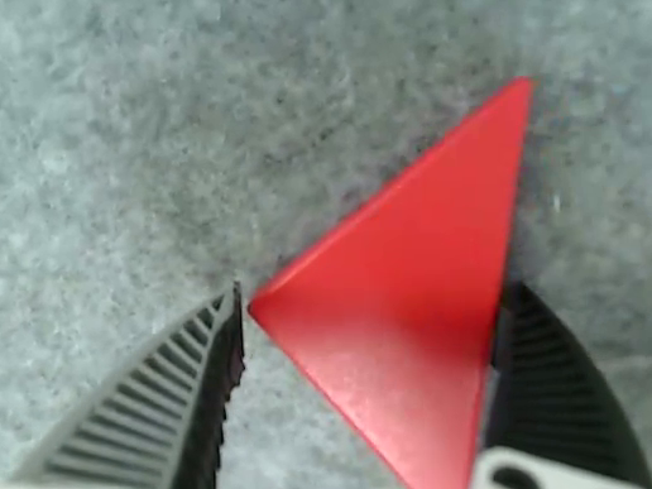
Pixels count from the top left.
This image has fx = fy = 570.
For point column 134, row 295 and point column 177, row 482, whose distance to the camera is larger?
Point column 134, row 295.

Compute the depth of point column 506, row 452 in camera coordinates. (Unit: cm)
7.8 cm.

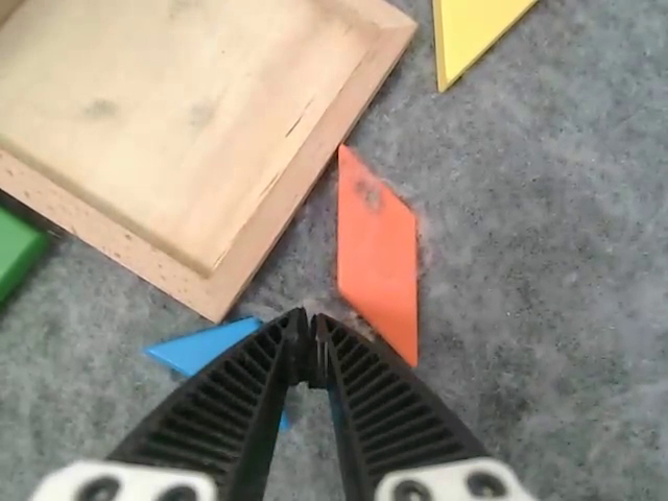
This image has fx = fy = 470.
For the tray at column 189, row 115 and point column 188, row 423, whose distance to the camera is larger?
The tray at column 189, row 115.

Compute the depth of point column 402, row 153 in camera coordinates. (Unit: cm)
16.5 cm.

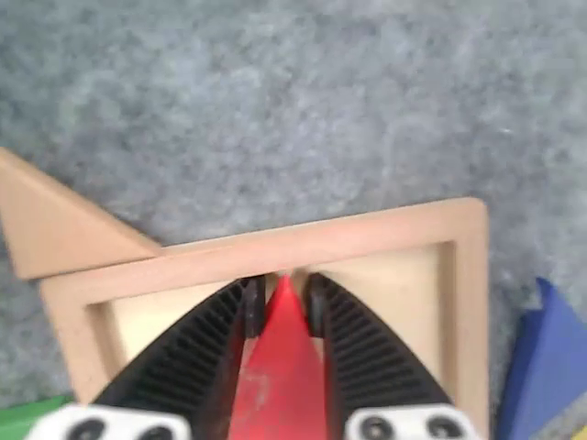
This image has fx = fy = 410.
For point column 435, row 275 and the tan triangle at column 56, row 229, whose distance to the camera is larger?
Point column 435, row 275.

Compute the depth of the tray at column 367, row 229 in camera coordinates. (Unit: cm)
11.7 cm.

